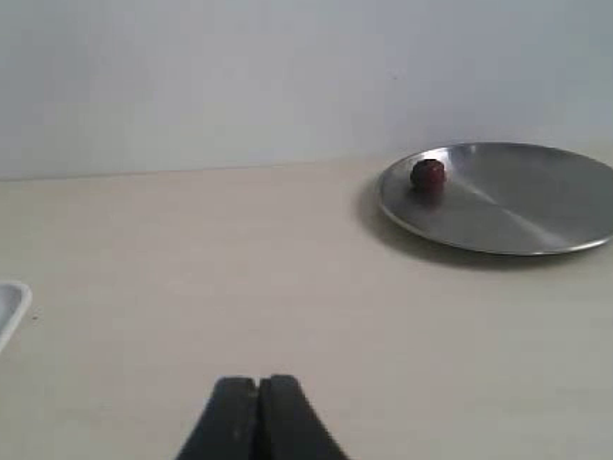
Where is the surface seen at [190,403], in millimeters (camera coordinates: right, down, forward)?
(-67, 101, 401)

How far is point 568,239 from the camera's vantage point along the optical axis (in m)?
0.527

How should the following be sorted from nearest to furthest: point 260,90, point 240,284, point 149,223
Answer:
point 240,284, point 149,223, point 260,90

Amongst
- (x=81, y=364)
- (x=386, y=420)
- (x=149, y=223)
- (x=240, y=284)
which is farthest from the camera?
(x=149, y=223)

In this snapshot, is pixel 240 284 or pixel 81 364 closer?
pixel 81 364

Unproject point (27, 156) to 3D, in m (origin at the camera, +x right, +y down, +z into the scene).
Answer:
(-0.280, -0.074, 0.684)

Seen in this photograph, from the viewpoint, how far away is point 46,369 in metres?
0.429

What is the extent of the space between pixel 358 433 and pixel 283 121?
1.199ft

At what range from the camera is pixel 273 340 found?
1.476ft

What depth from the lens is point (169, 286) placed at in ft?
1.677

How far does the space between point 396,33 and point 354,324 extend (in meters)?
0.291

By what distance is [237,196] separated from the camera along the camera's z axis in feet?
2.085

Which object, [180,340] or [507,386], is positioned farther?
[180,340]

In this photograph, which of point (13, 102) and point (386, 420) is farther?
point (13, 102)

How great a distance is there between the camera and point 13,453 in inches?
14.54

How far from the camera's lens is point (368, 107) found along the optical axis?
0.664 m

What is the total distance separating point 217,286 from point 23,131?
0.300m

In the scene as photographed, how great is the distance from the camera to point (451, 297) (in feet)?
1.594

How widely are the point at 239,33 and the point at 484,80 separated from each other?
0.741ft

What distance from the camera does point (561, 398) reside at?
1.305 feet

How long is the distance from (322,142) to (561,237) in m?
0.244

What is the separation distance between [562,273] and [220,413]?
0.449 m

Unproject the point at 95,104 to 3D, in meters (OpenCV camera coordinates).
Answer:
(-0.201, -0.120, 0.656)
